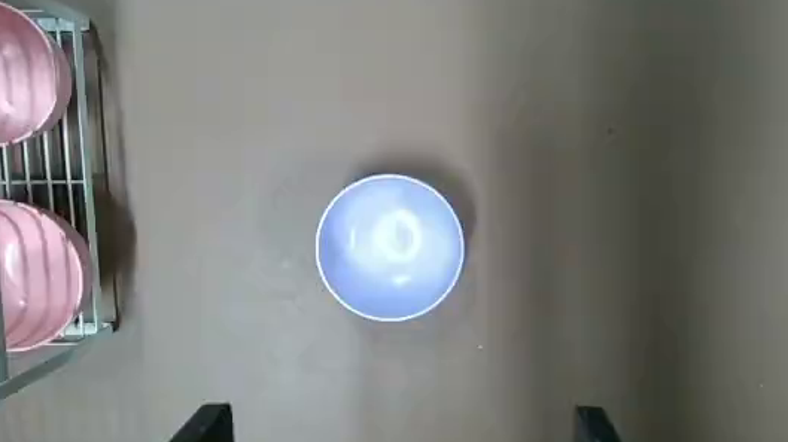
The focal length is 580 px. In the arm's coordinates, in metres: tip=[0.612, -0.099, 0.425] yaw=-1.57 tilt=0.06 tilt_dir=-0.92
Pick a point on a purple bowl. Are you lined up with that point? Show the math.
Purple bowl: pixel (391, 244)
Where the gripper would land: (416, 242)
Error right in the picture ~ -0.024 m
Error up in the picture ~ -0.002 m
Picture right, in the arm's axes = (cos(yaw), sin(yaw)) = (cos(-1.57), sin(-1.57)) = (0.001, -1.000)
Picture up, in the arm's axes = (-sin(yaw), cos(yaw)) = (1.000, 0.001)
Move = error right * picture right + error up * picture up = -0.024 * (0.001, -1.000) + (-0.002) * (1.000, 0.001) = (-0.002, 0.024) m
New position = tip + move = (0.612, -0.099) + (-0.002, 0.024) = (0.610, -0.075) m
Length of the move = sqrt((-0.002)**2 + 0.024**2) = 0.024 m
Lined up (within 0.02 m)? 0.024 >= 0.02, so no
